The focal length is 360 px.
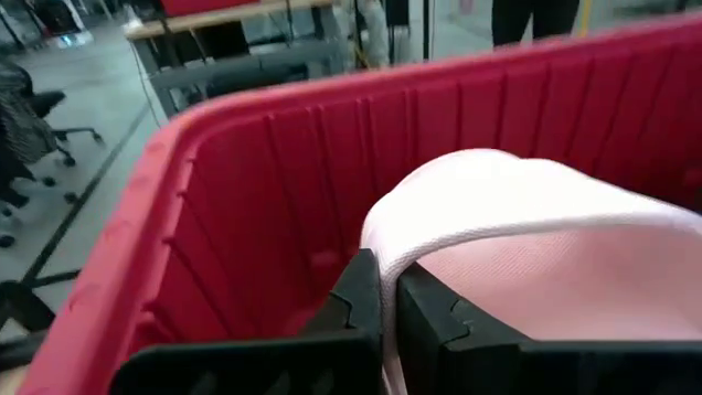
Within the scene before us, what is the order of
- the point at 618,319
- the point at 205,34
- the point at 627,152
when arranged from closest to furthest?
the point at 618,319 → the point at 627,152 → the point at 205,34

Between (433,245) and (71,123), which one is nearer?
(433,245)

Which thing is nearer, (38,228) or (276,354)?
(276,354)

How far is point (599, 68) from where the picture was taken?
0.269 m

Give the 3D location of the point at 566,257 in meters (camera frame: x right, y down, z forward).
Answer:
(0.084, 0.024, 0.138)

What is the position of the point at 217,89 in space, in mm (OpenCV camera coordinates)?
(-826, -668, 2220)

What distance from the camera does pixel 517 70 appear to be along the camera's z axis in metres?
0.254

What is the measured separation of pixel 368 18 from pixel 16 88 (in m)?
2.198

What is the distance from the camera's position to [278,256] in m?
0.291

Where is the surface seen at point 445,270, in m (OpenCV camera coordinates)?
(0.038, 0.029, 0.142)

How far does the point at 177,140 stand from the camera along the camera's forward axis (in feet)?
0.686

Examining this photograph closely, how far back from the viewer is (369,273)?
87mm

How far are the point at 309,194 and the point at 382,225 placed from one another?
6.83 inches

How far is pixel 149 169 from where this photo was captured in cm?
19.0

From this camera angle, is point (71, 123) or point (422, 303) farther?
point (71, 123)

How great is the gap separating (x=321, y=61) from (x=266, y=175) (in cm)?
235.2

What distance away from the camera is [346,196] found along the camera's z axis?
286 millimetres

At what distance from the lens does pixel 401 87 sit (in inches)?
9.64

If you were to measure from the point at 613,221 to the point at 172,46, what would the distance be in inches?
96.88

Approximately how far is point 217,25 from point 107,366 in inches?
97.99

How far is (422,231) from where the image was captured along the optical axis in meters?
0.092

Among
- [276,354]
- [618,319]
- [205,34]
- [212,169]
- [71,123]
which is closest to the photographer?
[276,354]

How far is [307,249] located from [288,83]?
2072 mm
